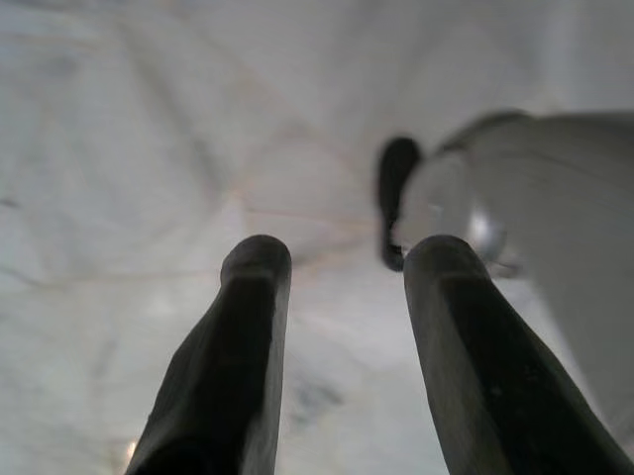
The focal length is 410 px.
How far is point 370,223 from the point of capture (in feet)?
1.926

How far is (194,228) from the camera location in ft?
2.032

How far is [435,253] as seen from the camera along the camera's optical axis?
0.092 metres

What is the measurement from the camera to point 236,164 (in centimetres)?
59.0

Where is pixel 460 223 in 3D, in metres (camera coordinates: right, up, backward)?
(0.080, 0.007, -0.227)

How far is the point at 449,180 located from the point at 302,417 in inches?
22.01

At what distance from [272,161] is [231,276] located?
20.45 inches

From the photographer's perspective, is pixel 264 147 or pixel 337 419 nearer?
pixel 264 147

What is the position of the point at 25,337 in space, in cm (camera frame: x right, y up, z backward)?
(-58.6, -20.5, -78.2)

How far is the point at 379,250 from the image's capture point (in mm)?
594

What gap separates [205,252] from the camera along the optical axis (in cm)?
62.6

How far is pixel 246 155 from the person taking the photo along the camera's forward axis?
1.924 ft

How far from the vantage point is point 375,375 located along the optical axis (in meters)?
0.637

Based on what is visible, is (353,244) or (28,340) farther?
(28,340)

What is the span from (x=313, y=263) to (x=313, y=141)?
0.183 metres

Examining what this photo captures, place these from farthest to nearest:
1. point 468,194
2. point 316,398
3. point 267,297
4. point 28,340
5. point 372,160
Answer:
point 28,340 > point 316,398 > point 372,160 > point 468,194 > point 267,297

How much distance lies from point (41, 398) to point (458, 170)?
0.938 meters

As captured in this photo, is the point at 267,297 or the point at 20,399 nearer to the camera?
the point at 267,297

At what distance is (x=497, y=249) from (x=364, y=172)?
0.384m

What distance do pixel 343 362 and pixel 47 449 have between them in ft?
2.209

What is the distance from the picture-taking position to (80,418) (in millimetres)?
801

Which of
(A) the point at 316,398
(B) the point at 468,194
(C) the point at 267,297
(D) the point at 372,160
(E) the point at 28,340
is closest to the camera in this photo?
(C) the point at 267,297

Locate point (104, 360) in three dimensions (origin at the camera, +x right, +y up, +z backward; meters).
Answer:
(-0.420, -0.245, -0.768)
